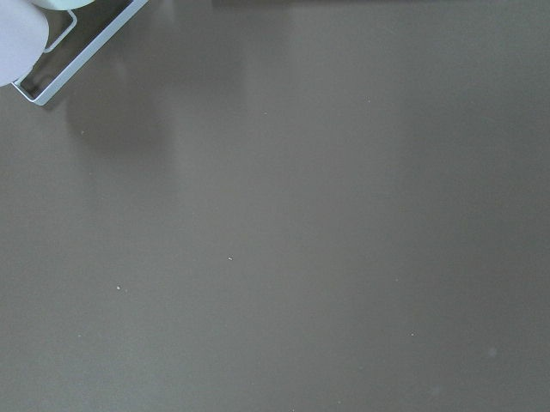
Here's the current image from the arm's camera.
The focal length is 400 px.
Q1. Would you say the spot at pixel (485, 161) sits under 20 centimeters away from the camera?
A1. nope

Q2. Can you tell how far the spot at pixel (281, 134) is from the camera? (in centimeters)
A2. 38.3 centimeters

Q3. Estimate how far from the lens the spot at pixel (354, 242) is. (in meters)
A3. 0.382 meters

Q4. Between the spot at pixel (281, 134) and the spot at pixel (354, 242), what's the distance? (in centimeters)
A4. 12.5 centimeters

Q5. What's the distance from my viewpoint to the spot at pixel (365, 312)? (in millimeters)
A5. 381 millimeters

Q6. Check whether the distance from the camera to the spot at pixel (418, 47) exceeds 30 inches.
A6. nope

